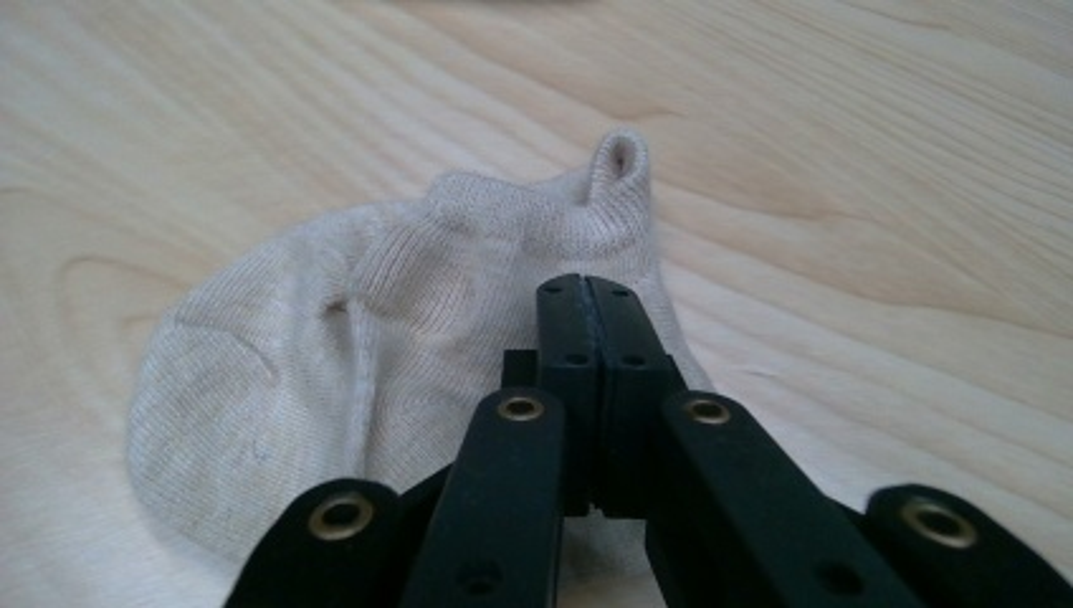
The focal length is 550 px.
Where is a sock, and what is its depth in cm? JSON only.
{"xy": [322, 363], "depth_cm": 9.2}
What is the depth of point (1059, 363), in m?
0.121
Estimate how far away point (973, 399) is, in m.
0.116
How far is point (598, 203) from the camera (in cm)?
11.5
